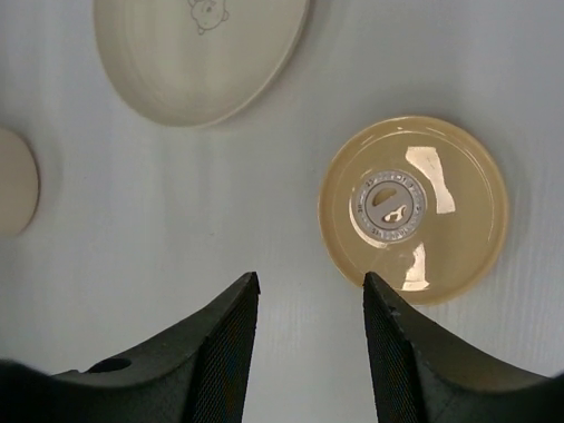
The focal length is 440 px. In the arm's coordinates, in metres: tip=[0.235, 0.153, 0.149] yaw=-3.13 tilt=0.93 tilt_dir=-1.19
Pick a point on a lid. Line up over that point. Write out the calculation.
Lid: at (414, 205)
Where the gripper would land: (403, 247)
Gap right in the image ≈ 0.006 m
Gap up in the image ≈ 0.025 m
Image right, in the arm's axes = (cos(yaw), sin(yaw)) = (cos(-3.13), sin(-3.13)) = (-1.000, -0.012)
Image up, in the arm's axes = (-sin(yaw), cos(yaw)) = (0.012, -1.000)
Move = gap right × image right + gap up × image up = 0.006 × (-1.000, -0.012) + 0.025 × (0.012, -1.000) = (-0.006, -0.025) m
Target = tip + move = (0.235, 0.153) + (-0.006, -0.025) = (0.229, 0.128) m
Distance to move = √((-0.006)² + (-0.025)²) = 0.026 m
Already lined up (within 0.02 m)? 0.026 ≥ 0.02, so no
